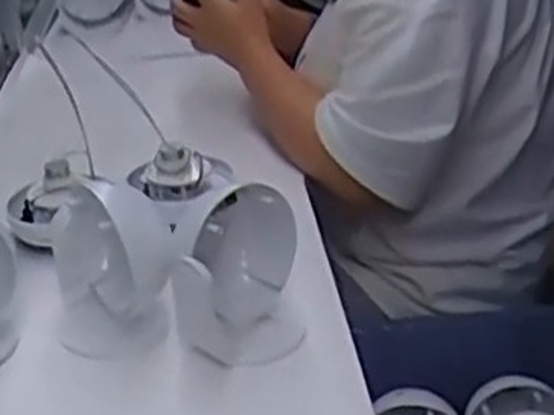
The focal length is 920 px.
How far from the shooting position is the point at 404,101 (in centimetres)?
85.5

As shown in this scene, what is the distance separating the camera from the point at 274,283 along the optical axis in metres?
0.735

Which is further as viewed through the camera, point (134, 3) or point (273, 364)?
point (134, 3)

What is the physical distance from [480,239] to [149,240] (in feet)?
1.437

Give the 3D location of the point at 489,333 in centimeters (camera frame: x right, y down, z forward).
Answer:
(21.9, 13.1, 96.4)

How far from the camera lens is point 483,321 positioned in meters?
0.970

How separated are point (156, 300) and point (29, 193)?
9.04 inches

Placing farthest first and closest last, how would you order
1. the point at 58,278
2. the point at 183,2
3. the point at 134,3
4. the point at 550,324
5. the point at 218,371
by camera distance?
1. the point at 134,3
2. the point at 183,2
3. the point at 550,324
4. the point at 58,278
5. the point at 218,371

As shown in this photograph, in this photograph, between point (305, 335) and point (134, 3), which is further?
point (134, 3)

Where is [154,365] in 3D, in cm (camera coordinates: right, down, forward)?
(-9.2, 11.9, 68.2)

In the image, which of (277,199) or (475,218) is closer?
(277,199)

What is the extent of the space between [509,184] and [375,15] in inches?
8.72

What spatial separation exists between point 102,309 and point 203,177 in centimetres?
22.1

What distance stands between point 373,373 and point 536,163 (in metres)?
0.281

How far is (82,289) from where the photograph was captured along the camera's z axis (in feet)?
2.477

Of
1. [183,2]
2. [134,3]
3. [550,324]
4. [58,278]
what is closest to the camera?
[58,278]

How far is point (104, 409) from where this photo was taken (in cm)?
65.6

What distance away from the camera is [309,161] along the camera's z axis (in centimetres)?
106.8

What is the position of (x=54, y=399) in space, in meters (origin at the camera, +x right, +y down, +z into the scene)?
(-0.166, 0.142, 0.671)

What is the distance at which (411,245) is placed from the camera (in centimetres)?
100.1

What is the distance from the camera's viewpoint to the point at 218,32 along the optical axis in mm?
1056

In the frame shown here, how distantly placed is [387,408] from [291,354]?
0.277 m

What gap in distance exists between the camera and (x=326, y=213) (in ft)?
3.467
